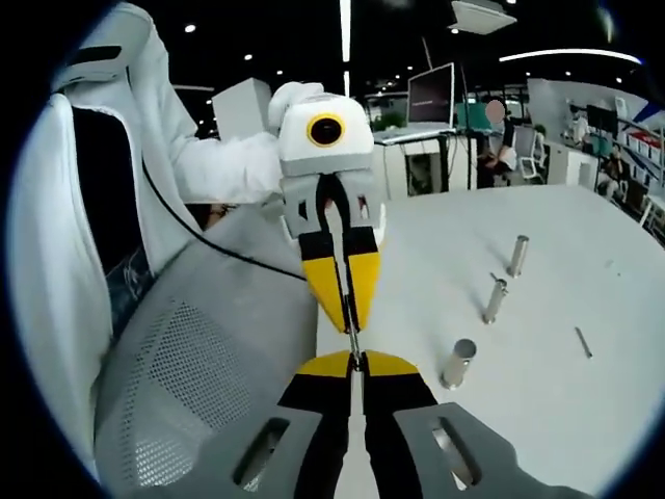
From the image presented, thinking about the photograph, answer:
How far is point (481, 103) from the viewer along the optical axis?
1224 millimetres

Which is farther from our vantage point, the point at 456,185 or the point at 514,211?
the point at 456,185

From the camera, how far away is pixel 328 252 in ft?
0.461

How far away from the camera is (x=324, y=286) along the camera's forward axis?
131 millimetres

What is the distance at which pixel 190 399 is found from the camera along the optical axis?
0.412 feet

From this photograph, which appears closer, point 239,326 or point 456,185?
point 239,326

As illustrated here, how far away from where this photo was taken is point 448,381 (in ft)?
0.552

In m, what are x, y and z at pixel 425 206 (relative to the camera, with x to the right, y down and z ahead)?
(0.202, -0.124, 0.525)

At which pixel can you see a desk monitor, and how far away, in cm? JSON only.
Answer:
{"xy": [431, 96], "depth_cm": 60.5}

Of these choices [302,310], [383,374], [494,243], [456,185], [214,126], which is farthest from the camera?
[214,126]

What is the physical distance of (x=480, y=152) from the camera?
1866 millimetres

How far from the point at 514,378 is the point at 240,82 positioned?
16.667 feet

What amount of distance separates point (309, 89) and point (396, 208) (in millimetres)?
427

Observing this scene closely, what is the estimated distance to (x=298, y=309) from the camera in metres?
0.305

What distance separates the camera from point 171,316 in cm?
15.8

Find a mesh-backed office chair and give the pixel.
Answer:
(198, 364)

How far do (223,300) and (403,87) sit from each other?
202.32 inches

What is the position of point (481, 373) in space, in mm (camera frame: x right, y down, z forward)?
(141, 123, 173)

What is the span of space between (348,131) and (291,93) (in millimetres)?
62
